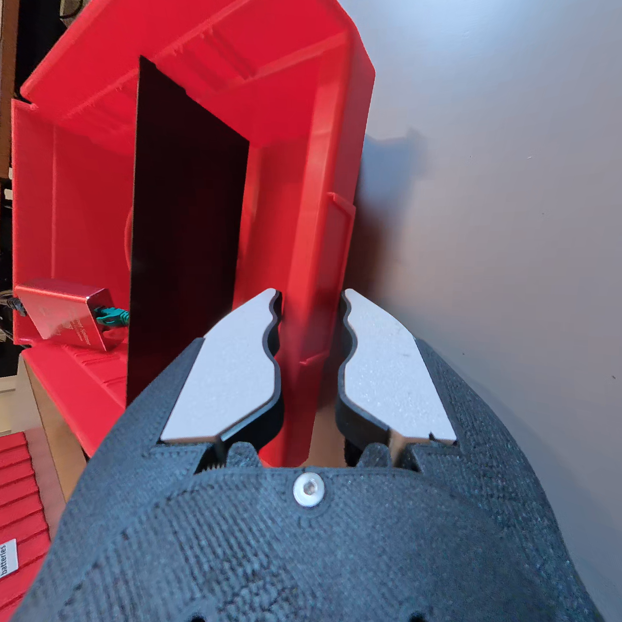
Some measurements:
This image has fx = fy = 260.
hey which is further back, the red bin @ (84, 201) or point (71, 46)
The red bin @ (84, 201)
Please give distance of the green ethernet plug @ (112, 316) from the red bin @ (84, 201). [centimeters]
12.9 centimeters
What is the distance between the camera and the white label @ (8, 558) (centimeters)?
34.0 centimeters
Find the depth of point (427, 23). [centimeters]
13.4 centimeters
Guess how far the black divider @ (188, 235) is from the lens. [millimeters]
162 millimeters
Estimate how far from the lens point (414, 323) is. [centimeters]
14.1 centimeters
